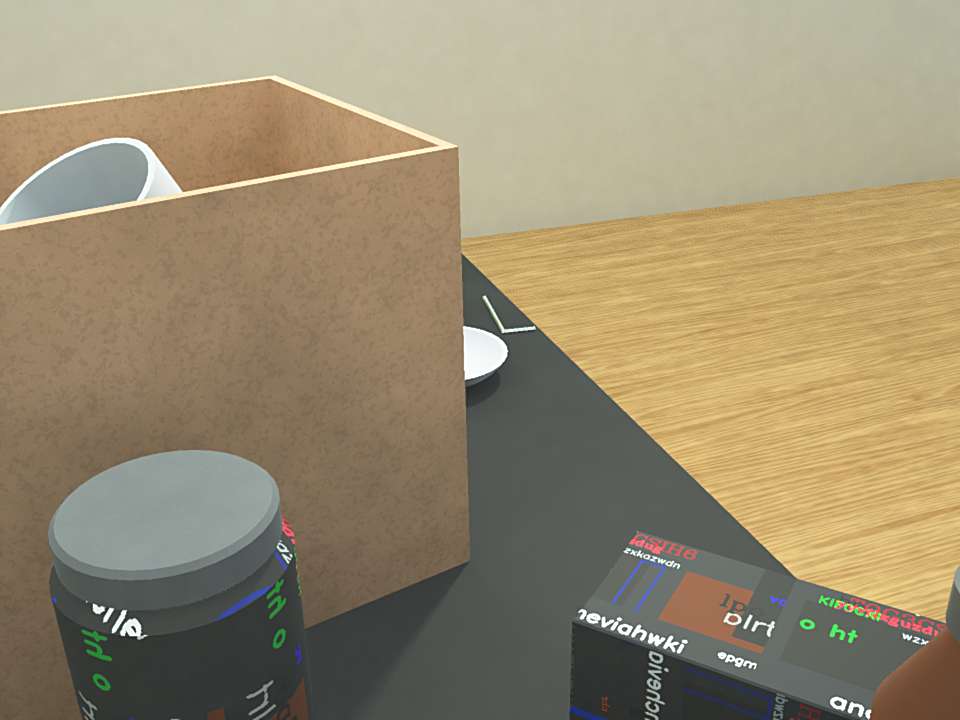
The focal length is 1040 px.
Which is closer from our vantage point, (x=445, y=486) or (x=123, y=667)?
(x=123, y=667)

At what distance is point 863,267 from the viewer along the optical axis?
2.88 m

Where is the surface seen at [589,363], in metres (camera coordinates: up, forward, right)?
(-0.008, 2.379, 0.251)

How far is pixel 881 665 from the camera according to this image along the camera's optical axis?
1.198 feet

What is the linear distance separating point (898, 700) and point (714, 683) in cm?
9.0

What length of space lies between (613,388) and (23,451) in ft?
6.34

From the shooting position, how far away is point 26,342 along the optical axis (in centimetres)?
37.6

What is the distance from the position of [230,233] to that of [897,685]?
0.28 m

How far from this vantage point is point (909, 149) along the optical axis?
353.0 cm

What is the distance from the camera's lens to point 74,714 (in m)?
0.45

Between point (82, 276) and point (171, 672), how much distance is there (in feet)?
0.49

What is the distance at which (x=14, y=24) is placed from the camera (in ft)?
8.38

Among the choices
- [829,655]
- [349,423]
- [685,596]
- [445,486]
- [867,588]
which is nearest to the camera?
[829,655]

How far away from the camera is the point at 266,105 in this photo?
596 millimetres

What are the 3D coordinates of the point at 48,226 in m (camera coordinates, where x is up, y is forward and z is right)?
(0.047, 0.366, -0.152)

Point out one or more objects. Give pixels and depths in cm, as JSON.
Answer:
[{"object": "hex key", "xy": [500, 325], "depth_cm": 80.6}]

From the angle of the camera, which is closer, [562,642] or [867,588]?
[562,642]

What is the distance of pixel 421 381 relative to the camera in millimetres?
483
